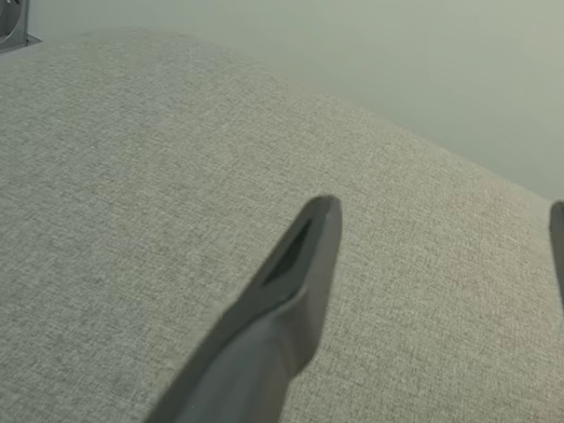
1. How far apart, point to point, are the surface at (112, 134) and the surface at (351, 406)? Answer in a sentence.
The segment joining the surface at (112, 134) and the surface at (351, 406) has a length of 7.7in.
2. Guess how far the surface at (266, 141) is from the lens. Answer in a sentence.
The range from the camera to the surface at (266, 141) is 13.8in.
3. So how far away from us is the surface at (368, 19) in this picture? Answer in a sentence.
The range from the camera to the surface at (368, 19) is 26.6in.
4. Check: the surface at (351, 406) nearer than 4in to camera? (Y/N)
N
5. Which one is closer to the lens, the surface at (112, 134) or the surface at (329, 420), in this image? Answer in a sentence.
Measured from the camera, the closer of the surface at (112, 134) and the surface at (329, 420) is the surface at (329, 420).
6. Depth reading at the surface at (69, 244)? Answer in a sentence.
From the lens, the surface at (69, 244) is about 9.9in away.
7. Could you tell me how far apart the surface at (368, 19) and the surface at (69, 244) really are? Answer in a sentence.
The vector from the surface at (368, 19) to the surface at (69, 244) has a length of 21.1in.
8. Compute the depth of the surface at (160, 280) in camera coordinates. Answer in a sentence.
The distance between the camera and the surface at (160, 280) comes out to 9.7in.
